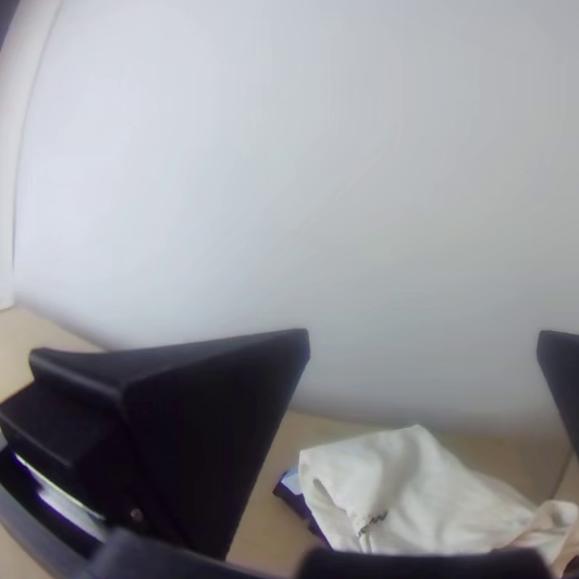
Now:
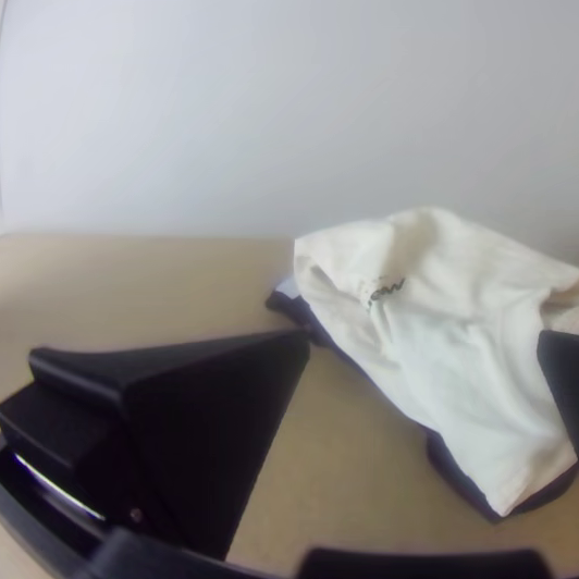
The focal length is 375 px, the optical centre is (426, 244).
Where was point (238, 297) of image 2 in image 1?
hidden
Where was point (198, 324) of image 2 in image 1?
hidden
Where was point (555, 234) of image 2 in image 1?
[536, 410]
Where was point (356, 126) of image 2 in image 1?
[360, 307]
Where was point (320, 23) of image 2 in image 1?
[335, 201]
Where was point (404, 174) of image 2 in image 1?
[400, 354]
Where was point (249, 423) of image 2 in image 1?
on the gripper
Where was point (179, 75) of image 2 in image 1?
[197, 219]
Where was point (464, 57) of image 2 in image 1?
[468, 251]
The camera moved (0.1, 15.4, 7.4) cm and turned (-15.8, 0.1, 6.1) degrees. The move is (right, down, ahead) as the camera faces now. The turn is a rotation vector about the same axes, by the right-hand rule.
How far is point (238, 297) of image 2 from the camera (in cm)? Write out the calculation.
Same point in image 1: hidden, so can't triangulate
Depth by eye ≈ 38.0 cm
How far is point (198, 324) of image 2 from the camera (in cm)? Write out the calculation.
Same point in image 1: hidden, so can't triangulate
Depth by eye ≈ 32.1 cm
